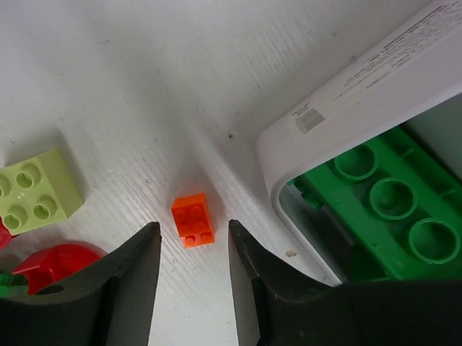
**Question:** To push the green brick at (34, 194) toward the small orange brick at (190, 210), should I put my hand on the left or right side of the green brick at (34, 194), as seen from the camera? Return JSON.
**Answer:** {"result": "left"}

**Question:** Knock the small orange brick at (190, 210) into the green brick at (34, 194): which way does the green brick at (34, 194) go on camera, left or right? Return JSON.
**Answer:** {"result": "left"}

